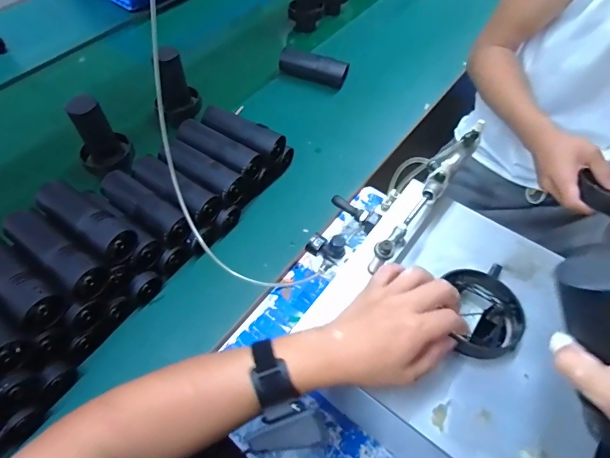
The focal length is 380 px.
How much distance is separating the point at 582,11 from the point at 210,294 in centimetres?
70.4

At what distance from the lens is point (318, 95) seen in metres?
0.925

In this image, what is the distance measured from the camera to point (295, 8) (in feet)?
3.451

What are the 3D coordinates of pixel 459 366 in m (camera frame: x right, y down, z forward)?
(0.167, 0.151, 0.435)

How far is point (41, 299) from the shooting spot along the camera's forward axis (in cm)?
41.7

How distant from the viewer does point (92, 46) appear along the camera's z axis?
0.971 meters

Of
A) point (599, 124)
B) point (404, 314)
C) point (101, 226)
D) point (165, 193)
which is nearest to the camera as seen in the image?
point (404, 314)

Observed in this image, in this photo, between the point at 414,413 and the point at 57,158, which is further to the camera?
the point at 57,158

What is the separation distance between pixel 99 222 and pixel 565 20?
2.520 ft

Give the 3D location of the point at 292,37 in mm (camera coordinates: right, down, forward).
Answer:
(-41, -557, 1096)

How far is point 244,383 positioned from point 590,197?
0.528 meters

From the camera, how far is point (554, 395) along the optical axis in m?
0.427

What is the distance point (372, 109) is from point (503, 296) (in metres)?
0.587

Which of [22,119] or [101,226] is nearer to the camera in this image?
[101,226]

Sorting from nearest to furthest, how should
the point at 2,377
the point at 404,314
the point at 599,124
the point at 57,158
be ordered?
the point at 404,314
the point at 2,377
the point at 599,124
the point at 57,158

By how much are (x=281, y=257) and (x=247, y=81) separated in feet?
1.974

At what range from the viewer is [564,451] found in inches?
15.63

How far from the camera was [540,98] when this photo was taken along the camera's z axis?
69.9 cm

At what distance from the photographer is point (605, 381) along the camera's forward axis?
12.03 inches

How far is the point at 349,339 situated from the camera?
14.44 inches

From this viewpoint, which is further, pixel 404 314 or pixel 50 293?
pixel 50 293

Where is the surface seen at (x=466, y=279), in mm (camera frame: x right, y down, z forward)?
(194, 62, 484)

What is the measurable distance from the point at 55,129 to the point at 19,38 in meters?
0.412
